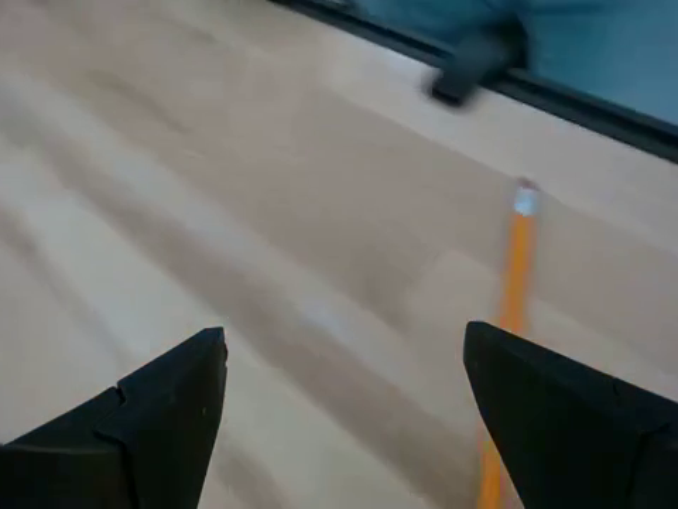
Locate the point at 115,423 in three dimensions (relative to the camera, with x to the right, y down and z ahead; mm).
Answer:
(-31, 23, 60)

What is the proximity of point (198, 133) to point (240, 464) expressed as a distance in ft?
0.621

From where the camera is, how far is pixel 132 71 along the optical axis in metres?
0.312

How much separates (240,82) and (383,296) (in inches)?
6.75

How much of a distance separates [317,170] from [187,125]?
0.095 meters

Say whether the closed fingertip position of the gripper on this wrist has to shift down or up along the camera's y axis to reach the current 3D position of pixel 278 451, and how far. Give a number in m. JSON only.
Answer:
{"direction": "down", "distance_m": 0.062}

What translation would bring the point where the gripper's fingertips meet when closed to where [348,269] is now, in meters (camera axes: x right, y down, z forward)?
(0.003, -0.013, 0.110)

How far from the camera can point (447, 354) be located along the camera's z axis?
0.196m

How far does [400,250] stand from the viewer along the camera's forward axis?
0.221 m

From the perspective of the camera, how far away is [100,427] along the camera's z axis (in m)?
0.058

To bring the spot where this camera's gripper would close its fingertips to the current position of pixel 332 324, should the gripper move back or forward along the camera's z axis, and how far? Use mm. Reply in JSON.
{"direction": "forward", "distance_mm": 99}

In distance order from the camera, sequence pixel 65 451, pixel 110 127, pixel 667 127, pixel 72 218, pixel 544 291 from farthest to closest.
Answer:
pixel 110 127 > pixel 72 218 > pixel 667 127 > pixel 544 291 > pixel 65 451

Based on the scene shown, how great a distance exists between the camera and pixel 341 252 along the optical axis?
0.224 m

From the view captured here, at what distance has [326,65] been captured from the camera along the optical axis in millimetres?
283

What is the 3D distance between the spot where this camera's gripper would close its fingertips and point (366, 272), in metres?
0.109

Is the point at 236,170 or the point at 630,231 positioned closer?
the point at 630,231

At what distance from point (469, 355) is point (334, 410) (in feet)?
0.327

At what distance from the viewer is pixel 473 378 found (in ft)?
0.341

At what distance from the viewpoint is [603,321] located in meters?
0.194

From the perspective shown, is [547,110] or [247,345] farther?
[547,110]

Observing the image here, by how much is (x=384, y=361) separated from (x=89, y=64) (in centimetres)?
30.3

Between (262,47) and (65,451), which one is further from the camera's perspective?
(262,47)

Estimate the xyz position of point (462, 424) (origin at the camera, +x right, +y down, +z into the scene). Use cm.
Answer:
(4.8, 6.7, 18.3)

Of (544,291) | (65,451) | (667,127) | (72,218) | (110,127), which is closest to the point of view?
(65,451)

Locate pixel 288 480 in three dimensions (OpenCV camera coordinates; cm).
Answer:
(-2.0, 9.1, 18.2)

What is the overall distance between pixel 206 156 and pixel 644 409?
24.5cm

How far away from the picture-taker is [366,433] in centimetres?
18.6
